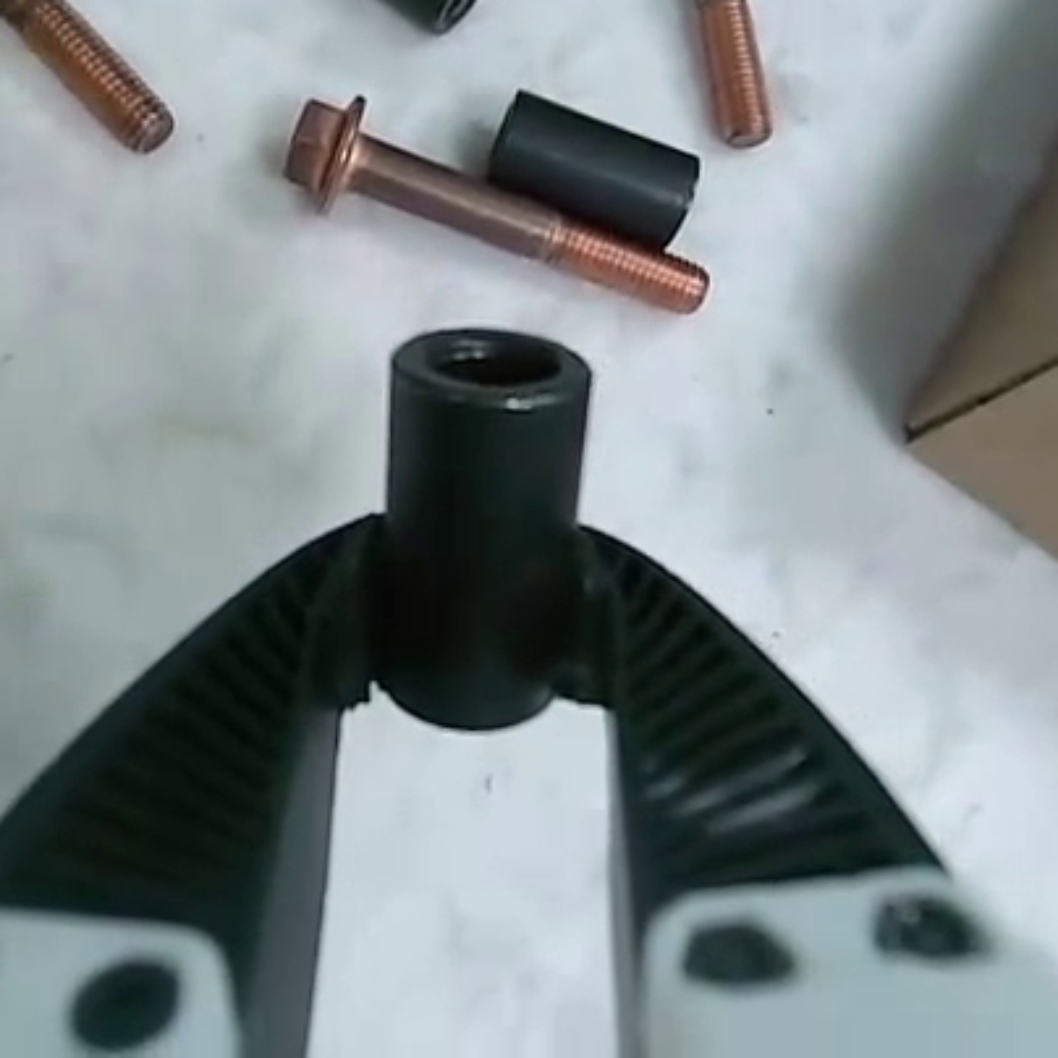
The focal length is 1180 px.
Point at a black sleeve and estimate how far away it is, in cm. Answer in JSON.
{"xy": [488, 470], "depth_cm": 11.3}
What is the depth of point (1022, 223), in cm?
22.1
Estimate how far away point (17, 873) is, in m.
0.083
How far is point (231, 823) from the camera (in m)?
0.089
